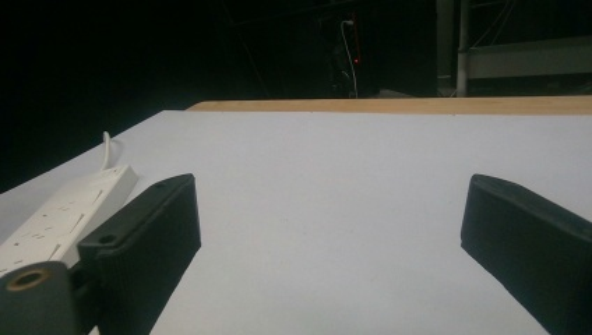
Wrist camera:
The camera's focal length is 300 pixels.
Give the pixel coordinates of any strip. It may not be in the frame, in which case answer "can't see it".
(x=59, y=210)
